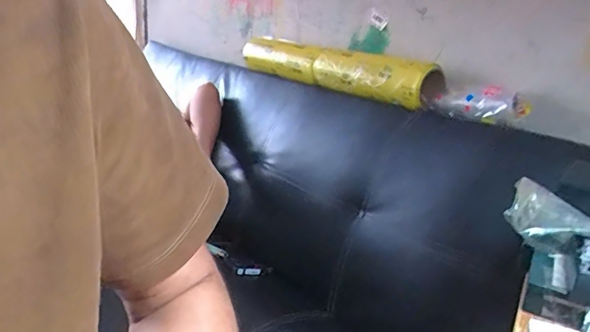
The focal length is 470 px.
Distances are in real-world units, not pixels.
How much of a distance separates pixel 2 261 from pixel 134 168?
0.276 feet

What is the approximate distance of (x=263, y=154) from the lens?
1241 millimetres

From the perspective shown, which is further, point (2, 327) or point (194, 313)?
point (194, 313)

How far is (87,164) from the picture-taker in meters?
0.214

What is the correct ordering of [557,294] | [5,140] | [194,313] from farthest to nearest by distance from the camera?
[557,294]
[194,313]
[5,140]

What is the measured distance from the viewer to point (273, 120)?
1.273m

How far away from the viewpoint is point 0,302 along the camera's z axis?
0.638 feet

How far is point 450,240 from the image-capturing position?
80.1cm

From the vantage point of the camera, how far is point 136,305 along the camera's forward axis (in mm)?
324

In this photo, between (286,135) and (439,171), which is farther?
(286,135)

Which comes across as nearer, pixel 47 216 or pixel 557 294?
pixel 47 216

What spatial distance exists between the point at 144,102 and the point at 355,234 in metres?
0.773

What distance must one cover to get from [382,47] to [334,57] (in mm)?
121

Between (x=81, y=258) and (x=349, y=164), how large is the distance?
837mm

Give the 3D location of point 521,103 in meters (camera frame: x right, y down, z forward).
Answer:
(0.403, -0.110, 0.838)

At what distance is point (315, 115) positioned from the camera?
3.811 feet

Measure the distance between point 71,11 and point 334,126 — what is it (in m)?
0.904

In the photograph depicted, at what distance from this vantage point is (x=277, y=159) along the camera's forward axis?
119.9cm

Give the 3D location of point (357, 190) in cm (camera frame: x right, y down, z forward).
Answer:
(13.0, 5.2, 98.6)

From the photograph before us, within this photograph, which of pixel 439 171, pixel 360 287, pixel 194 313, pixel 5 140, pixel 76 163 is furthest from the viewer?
pixel 360 287

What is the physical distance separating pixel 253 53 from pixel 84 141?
1249 mm

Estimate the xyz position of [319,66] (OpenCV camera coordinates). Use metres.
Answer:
(0.061, -0.249, 1.184)

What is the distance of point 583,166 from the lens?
1.416ft
